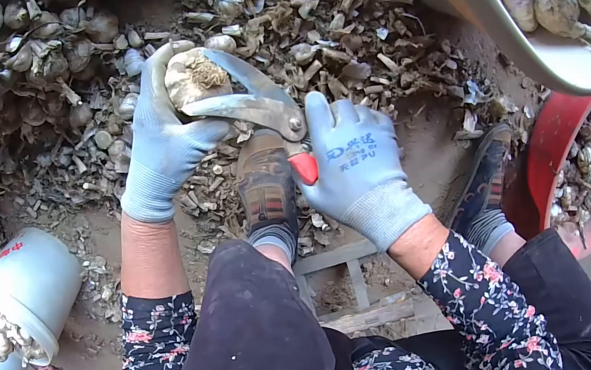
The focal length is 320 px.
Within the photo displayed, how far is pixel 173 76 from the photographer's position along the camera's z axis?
0.769 ft

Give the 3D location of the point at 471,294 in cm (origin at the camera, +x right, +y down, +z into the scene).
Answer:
(16.4, 9.2, 24.9)

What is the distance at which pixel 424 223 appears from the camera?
26.9cm

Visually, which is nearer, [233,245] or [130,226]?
[130,226]

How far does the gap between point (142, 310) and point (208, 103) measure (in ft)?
0.67

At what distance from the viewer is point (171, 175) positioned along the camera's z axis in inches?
9.89

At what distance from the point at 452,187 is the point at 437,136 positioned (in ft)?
0.35

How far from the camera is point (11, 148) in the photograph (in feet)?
1.39

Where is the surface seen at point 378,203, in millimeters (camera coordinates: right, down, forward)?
(72, 15, 274)

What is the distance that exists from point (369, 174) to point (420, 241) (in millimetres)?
74

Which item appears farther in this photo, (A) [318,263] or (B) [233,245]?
(A) [318,263]

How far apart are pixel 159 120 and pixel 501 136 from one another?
1.635 ft

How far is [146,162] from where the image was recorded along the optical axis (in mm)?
243

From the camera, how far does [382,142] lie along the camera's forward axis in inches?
11.25

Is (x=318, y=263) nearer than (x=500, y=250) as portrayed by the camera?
No

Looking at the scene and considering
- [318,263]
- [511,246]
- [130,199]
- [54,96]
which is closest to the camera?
[130,199]

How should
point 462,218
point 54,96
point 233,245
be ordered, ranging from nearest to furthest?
point 233,245, point 54,96, point 462,218

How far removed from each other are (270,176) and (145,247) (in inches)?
9.32

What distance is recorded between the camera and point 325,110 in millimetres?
286

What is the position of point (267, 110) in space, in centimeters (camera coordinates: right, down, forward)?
(-2.3, -6.5, 27.3)

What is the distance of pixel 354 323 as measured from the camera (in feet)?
1.47

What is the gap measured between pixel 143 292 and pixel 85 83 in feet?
1.12

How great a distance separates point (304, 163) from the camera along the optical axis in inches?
11.54
